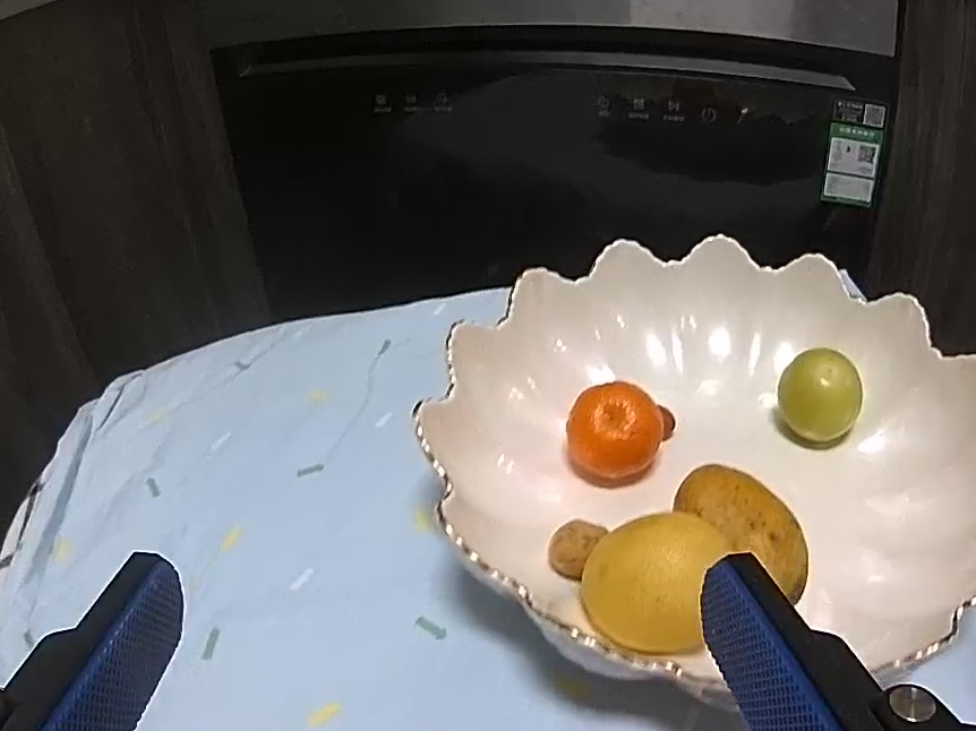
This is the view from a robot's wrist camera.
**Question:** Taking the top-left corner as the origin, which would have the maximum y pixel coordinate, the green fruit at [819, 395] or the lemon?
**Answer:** The lemon.

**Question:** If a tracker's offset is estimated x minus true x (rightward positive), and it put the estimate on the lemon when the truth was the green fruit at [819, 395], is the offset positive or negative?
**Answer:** Negative.

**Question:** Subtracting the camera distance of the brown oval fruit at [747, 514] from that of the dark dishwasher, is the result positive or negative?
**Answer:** Positive.

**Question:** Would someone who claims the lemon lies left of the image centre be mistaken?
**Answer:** Yes.

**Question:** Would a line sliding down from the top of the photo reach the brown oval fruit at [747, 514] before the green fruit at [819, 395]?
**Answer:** No.

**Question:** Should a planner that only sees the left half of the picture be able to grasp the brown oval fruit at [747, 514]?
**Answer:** No.

